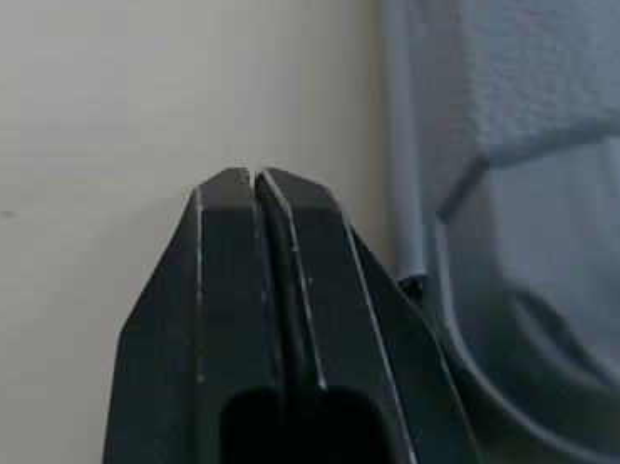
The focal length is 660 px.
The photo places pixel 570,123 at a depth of 76 mm.
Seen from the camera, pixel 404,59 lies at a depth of 93 mm.
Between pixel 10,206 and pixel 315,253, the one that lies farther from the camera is pixel 10,206.
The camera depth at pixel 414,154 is 83 mm.
